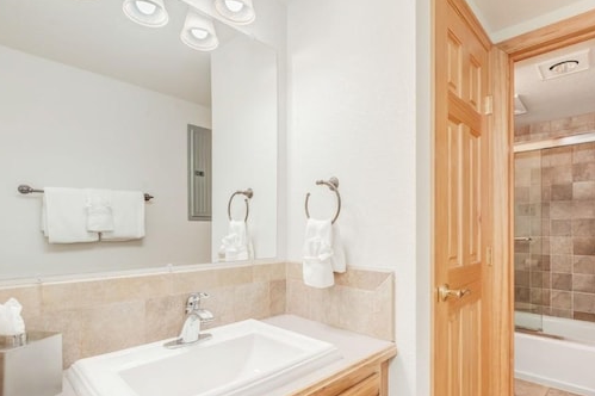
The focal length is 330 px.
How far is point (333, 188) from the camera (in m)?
1.32
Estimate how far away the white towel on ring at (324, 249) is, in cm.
126.5
